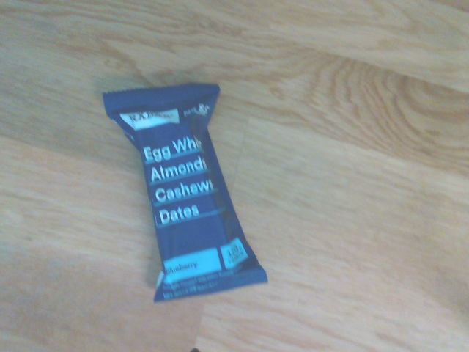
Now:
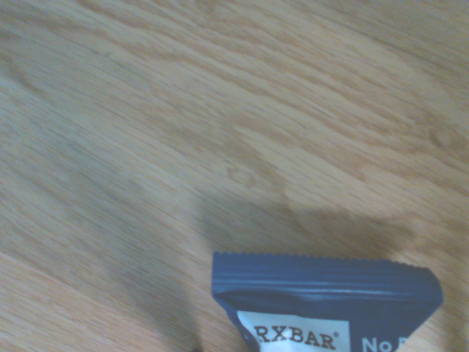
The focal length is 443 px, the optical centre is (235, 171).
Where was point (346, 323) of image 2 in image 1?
[176, 109]
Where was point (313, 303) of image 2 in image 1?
[155, 103]
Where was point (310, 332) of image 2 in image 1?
[156, 115]
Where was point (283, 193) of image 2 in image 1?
[136, 68]
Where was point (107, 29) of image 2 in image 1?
[29, 7]
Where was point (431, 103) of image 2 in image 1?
[194, 8]
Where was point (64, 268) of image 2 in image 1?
[28, 135]
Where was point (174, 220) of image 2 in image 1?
[83, 95]
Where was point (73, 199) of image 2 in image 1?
[26, 96]
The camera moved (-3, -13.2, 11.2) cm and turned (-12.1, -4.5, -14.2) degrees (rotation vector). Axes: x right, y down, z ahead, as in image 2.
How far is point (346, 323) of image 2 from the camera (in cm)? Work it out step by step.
Same point in image 1: (176, 109)
Lens distortion: small
Without the rotation = (176, 109) rotated by (12.1, 4.5, 14.2) degrees = (238, 2)
Disparity in y = 2 - 323 = -321 px
Pixels from centre = 2 - 171 = -169 px
Depth = (focal length × move down - pixels from centre × move ahead) / disparity = (443 × (-13.2) - (-169) × 11.2) / (-321) = (-5847.6 - (-1892.8)) / (-321) = -3954.8 / (-321) = 12.3 cm
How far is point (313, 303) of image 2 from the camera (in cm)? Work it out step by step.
Same point in image 1: (155, 103)
Lens distortion: small
Without the rotation = (155, 103) rotated by (12.1, 4.5, 14.2) degrees = (218, -10)
Disparity in y = -10 - 303 = -313 px
Pixels from centre = -10 - 171 = -181 px
Depth = (focal length × move down - pixels from centre × move ahead) / disparity = (443 × (-13.2) - (-181) × 11.2) / (-313) = (-5847.6 - (-2027.2)) / (-313) = -3820.4 / (-313) = 12.2 cm
